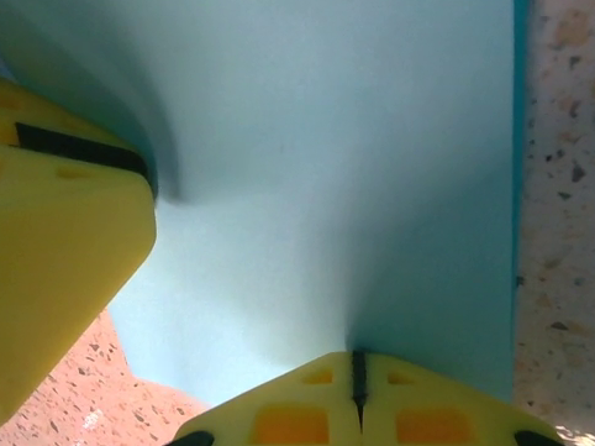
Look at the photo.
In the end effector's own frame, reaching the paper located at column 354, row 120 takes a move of 2 mm left, 51 mm up and 1 mm forward.
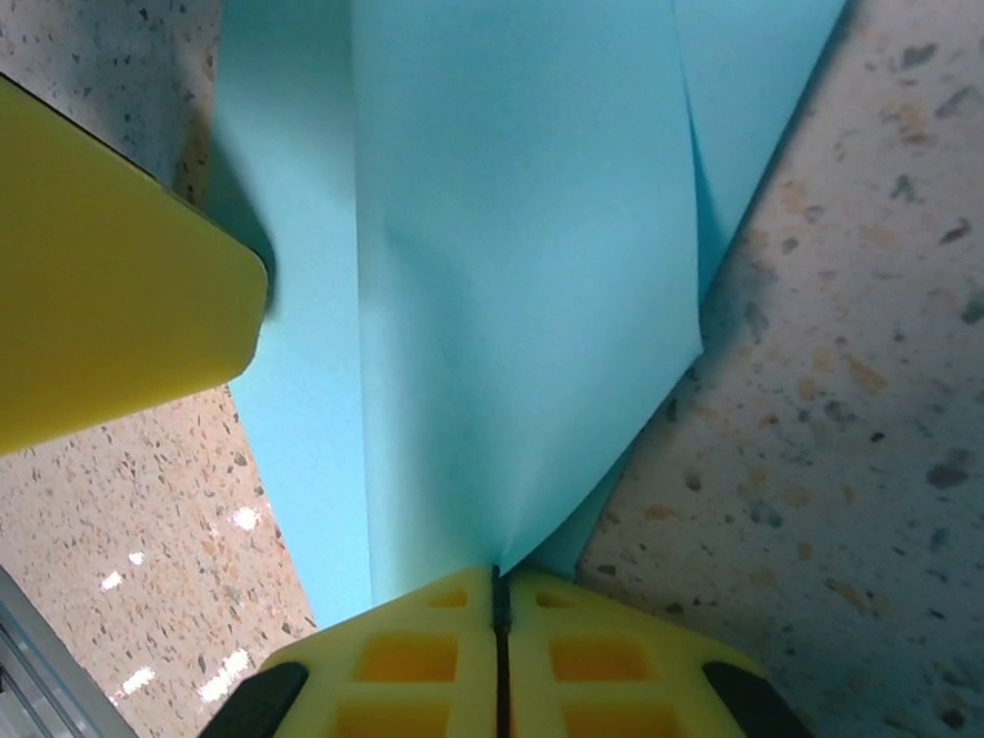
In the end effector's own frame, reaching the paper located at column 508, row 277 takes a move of 0 mm right, 49 mm up and 7 mm forward.
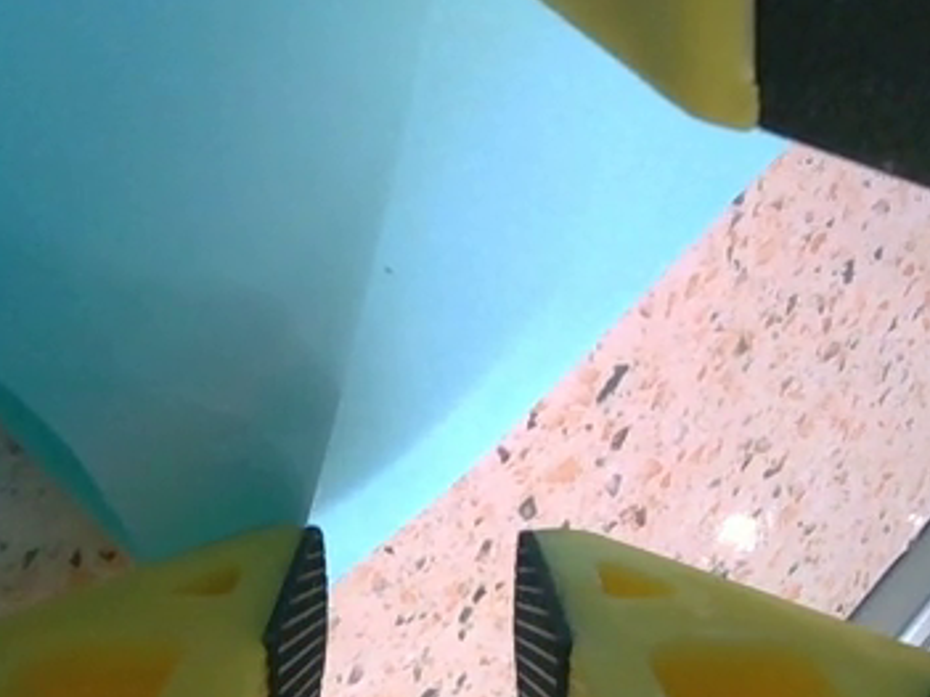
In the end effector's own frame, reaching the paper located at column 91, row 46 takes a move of 24 mm left, 49 mm up and 3 mm forward.
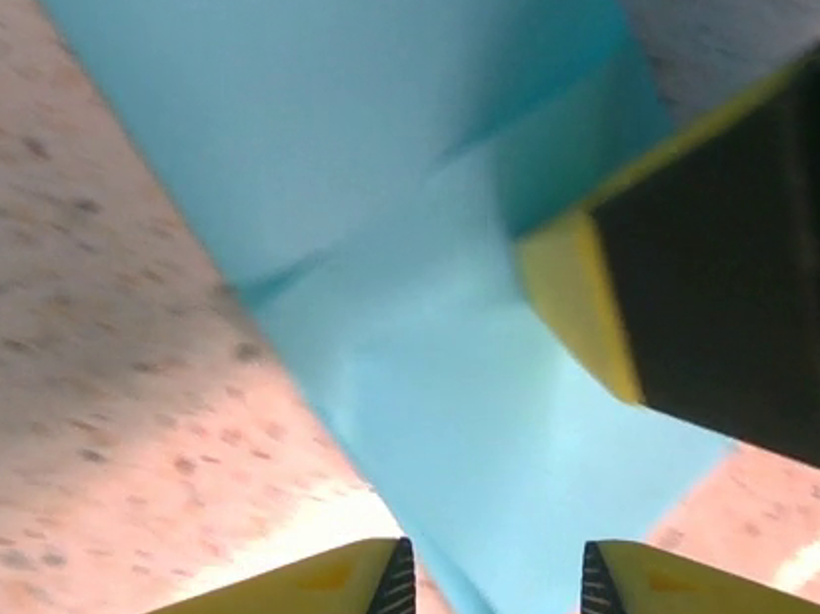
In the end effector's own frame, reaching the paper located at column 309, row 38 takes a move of 35 mm left, 51 mm up and 78 mm forward.
